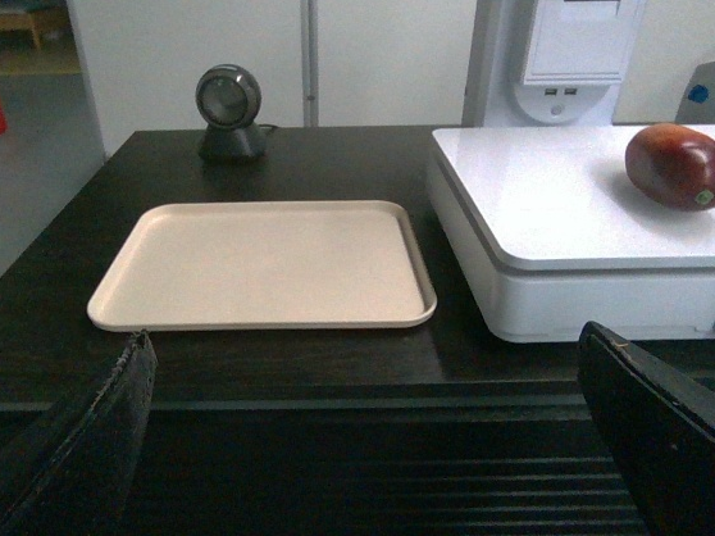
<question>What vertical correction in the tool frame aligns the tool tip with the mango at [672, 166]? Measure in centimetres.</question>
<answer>Down: 7.8 centimetres.</answer>
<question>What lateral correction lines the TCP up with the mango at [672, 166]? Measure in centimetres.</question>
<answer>Right: 26.0 centimetres.</answer>
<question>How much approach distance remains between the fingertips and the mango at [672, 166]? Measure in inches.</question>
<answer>Roughly 11.2 inches.</answer>
